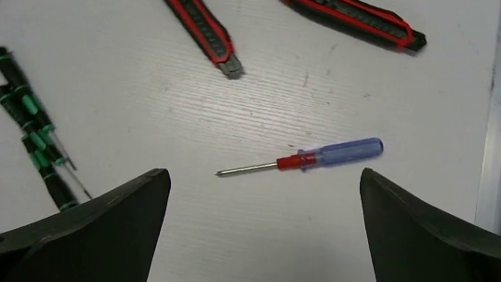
**Is the x-value of the blue-handled screwdriver at x=354, y=151 larger than that of the black-and-green screwdriver at x=3, y=59 in the image?**
yes

**If the items were numbered upward starting from the bottom of the picture, which of the black-and-green screwdriver at x=3, y=59 or the blue-handled screwdriver at x=354, y=151 gets the smaller number?**
the blue-handled screwdriver

**Would the black-and-green screwdriver at x=3, y=59 have to shift right in the image to move horizontally toward the blue-handled screwdriver at x=354, y=151?**
yes

